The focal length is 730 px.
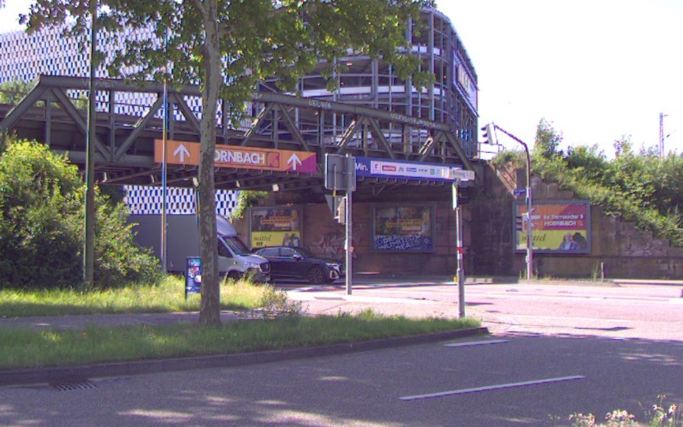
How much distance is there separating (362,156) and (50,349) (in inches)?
1226

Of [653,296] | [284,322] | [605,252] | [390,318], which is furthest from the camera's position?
[605,252]

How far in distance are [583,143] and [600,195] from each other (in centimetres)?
814

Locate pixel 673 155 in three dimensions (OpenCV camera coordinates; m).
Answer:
(18.86, -3.25, 46.53)

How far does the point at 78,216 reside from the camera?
2068 centimetres

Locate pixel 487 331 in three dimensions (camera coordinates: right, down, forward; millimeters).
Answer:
(2657, 2141, 14376)

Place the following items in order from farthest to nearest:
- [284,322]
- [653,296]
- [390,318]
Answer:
[653,296], [390,318], [284,322]

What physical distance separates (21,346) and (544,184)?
38.4m

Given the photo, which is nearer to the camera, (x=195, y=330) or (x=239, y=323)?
(x=195, y=330)

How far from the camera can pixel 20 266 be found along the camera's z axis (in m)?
19.3

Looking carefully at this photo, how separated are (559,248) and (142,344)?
121 feet

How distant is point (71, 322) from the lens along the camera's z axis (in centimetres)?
1200

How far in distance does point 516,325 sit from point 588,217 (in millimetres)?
29016

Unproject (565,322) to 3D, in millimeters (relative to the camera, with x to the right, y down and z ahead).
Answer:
(4655, 2247, 16605)

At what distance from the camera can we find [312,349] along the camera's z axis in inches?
441

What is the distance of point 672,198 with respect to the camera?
4553 cm

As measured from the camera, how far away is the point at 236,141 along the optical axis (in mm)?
34429

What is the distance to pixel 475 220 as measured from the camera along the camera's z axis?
4485 cm

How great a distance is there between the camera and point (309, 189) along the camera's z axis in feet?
160

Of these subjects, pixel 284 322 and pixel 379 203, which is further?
pixel 379 203

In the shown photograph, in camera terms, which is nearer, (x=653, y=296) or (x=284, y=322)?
(x=284, y=322)

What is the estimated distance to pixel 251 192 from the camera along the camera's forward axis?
4882 centimetres

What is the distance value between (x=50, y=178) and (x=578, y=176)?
3132 centimetres
